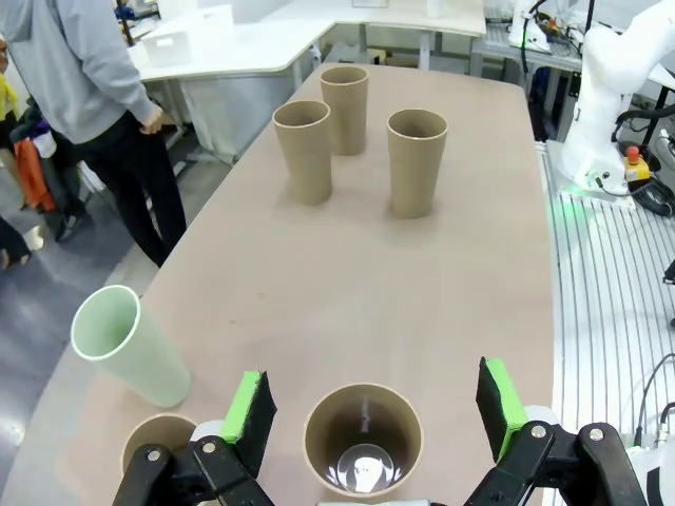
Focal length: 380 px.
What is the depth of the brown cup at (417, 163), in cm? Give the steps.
Real size ~ 7.1 cm
Edge pixels: (390, 163), (440, 163)
Size in pixels = 440 - 390 = 50 px
Depth = focal length * real size / size in pixels = 380 * 7.1 / 50 = 54.0 cm
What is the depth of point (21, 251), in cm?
190.6
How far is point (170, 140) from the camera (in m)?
2.50
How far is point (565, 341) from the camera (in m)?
0.59
